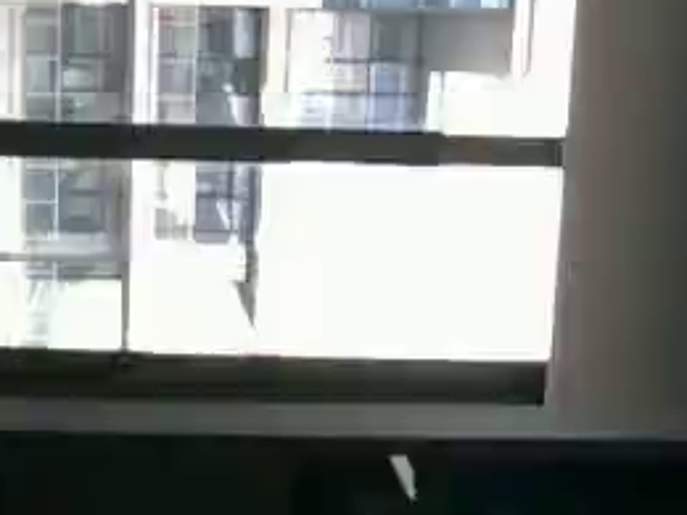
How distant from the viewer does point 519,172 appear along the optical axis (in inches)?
100.48

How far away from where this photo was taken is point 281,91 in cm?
244.8

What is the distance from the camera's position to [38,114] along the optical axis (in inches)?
93.86

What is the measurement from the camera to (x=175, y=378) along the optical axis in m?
2.544

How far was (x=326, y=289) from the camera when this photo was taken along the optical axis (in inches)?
101.22

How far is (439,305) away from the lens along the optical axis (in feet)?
8.562

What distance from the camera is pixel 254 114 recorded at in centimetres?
244.8

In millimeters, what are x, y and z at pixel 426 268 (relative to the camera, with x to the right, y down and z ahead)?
(172, 19, 2585)

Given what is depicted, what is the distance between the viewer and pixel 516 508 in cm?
44.4

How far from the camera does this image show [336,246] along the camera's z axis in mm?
2551
